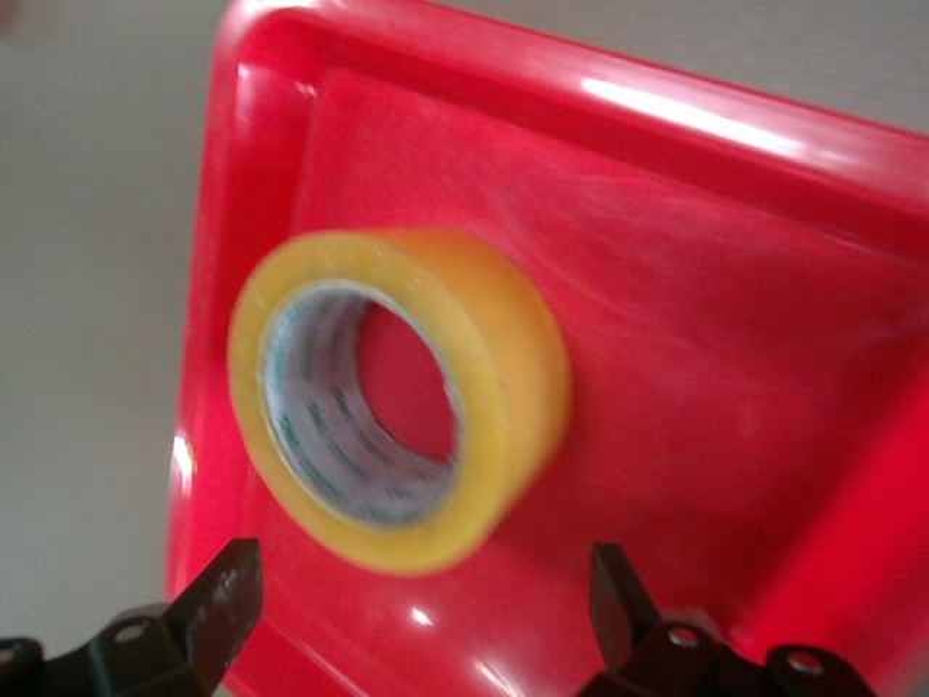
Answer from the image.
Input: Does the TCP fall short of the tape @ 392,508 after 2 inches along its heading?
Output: No
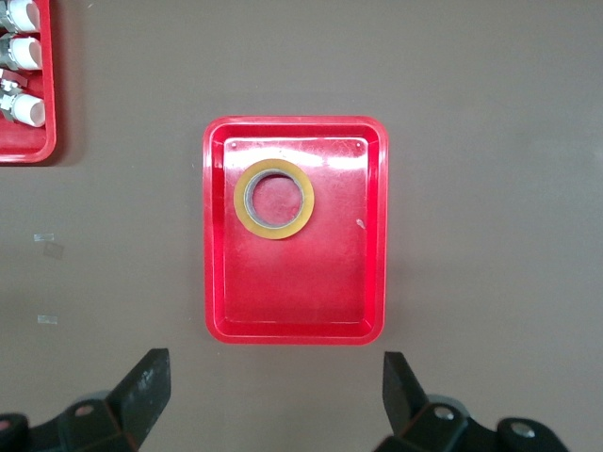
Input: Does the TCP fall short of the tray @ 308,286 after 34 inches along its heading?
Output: No
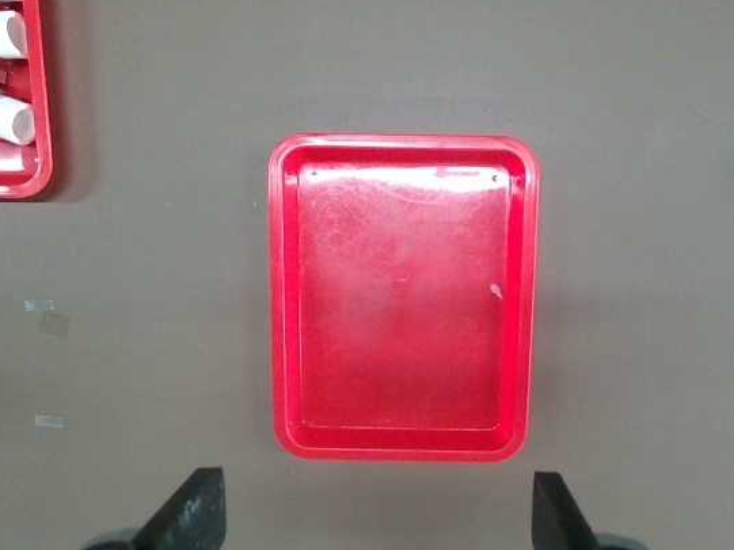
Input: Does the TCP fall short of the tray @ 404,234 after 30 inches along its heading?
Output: No
